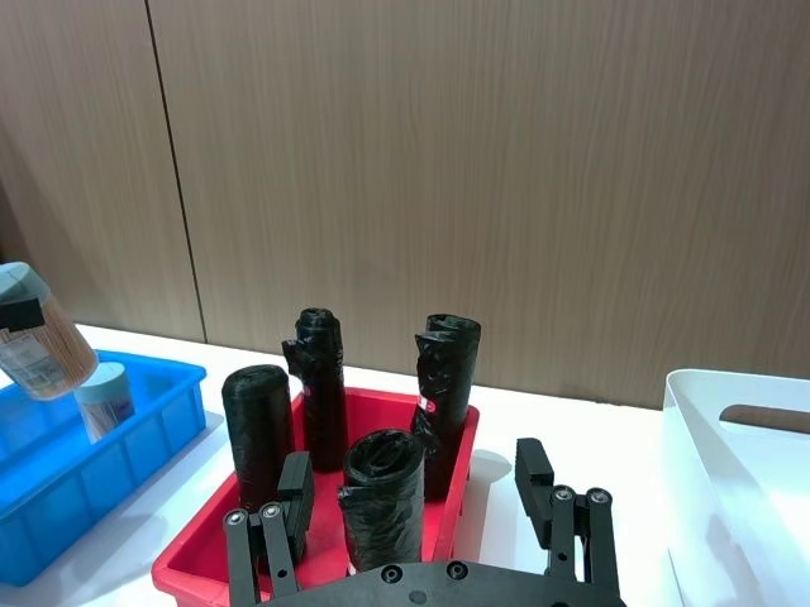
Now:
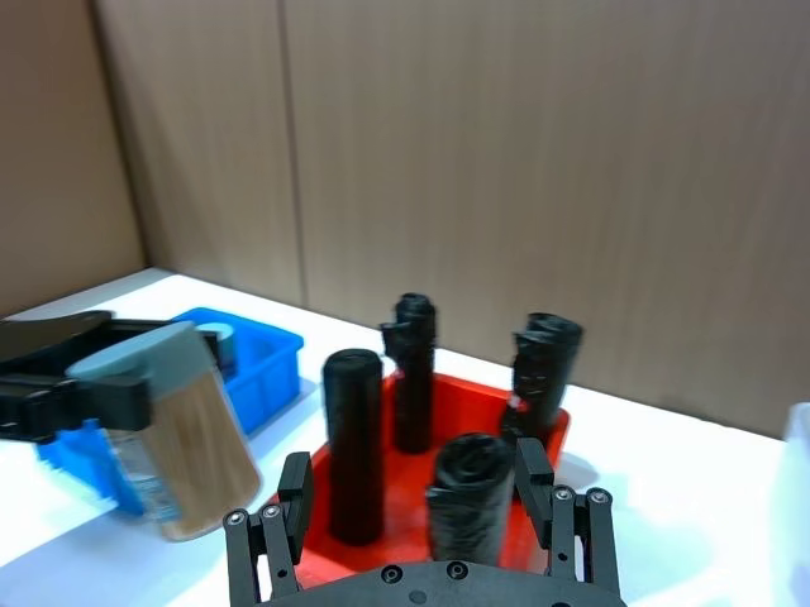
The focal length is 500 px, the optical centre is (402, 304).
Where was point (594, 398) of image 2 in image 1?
[498, 395]
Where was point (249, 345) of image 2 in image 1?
[145, 382]
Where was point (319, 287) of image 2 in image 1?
[219, 319]
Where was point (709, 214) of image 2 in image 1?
[579, 213]
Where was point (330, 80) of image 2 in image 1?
[212, 105]
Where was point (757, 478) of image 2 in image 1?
[646, 447]
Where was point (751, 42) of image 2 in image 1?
[592, 61]
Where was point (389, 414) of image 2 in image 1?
[301, 434]
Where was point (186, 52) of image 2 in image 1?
[49, 80]
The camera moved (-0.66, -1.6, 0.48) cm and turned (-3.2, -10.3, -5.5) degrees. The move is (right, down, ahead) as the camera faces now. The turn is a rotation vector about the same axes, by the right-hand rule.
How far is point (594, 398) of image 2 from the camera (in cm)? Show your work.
In image 1: (498, 395)
Lens distortion: small
Without the rotation = (498, 395) rotated by (3.2, 10.3, 5.5) degrees = (586, 384)
Disparity in y = 384 - 398 = -14 px
Pixels from centre = 384 - 304 = 80 px
Depth = (focal length × move down - pixels from centre × move ahead) / disparity = (500 × (-1.6) - 80 × 0.48) / (-14) = (-800 - 38.4) / (-14) = -838.4 / (-14) = 59.9 cm
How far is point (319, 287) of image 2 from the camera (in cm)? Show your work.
In image 1: (219, 319)
Lens distortion: small
Without the rotation = (219, 319) rotated by (3.2, 10.3, 5.5) degrees = (316, 278)
Disparity in y = 278 - 287 = -9 px, too small to triangulate
Depth ≈ 76.8 cm
